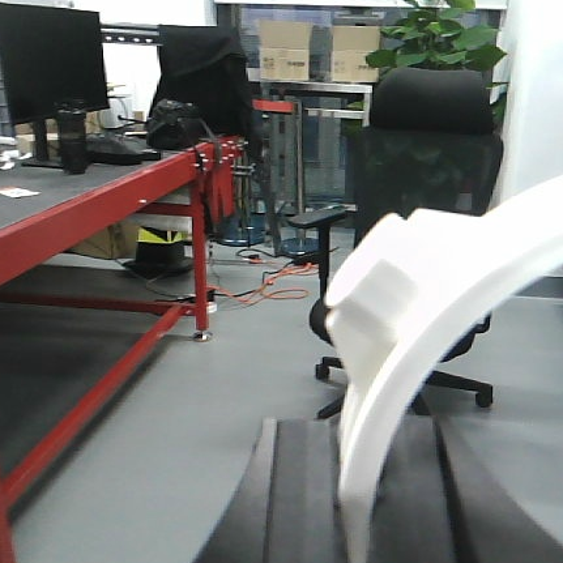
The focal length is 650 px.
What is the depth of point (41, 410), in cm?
209.8
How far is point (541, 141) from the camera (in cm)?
292.0
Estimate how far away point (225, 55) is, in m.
2.519
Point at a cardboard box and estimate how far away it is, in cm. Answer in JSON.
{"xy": [284, 39], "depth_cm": 337.5}
